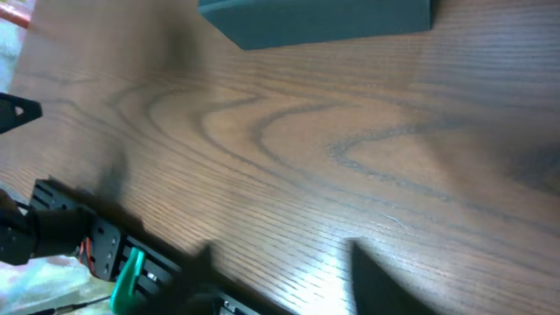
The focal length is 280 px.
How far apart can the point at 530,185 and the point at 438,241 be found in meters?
0.072

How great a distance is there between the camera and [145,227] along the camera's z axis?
384mm

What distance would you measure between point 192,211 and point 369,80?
0.248m

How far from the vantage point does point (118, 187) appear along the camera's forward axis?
42.8 centimetres

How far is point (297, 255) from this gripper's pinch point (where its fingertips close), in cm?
18.7

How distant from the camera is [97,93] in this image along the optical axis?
1.652 ft

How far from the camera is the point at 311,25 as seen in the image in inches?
10.61

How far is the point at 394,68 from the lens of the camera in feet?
0.833

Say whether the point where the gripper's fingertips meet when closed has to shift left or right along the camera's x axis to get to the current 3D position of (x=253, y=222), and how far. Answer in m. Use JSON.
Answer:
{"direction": "left", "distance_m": 0.025}

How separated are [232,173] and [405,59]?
8.26 inches

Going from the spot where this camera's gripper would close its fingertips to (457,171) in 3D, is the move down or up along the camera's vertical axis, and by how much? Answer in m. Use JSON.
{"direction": "up", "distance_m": 0.023}

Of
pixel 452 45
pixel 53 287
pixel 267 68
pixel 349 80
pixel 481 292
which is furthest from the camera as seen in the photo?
pixel 53 287

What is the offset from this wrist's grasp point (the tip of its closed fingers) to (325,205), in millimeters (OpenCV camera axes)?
(45, 11, 171)

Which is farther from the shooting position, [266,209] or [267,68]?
[267,68]

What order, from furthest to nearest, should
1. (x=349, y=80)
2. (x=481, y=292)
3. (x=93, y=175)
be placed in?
1. (x=93, y=175)
2. (x=349, y=80)
3. (x=481, y=292)

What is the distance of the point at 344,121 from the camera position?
0.269 meters

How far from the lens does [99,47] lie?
20.76 inches

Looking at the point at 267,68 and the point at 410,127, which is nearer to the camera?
the point at 410,127

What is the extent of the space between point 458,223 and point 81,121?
0.593 m

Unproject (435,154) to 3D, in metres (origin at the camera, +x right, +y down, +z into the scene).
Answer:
(0.127, -0.001, 0.227)

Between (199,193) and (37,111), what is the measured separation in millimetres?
184

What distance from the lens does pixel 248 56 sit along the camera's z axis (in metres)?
0.341

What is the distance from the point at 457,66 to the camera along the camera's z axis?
0.229 meters

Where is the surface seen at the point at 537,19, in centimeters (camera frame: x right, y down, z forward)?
(19.2, -10.1, 20.8)

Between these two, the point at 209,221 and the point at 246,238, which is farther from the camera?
the point at 209,221

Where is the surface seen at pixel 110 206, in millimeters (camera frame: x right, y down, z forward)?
(-255, 77, 431)

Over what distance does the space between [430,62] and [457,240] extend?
0.146 metres
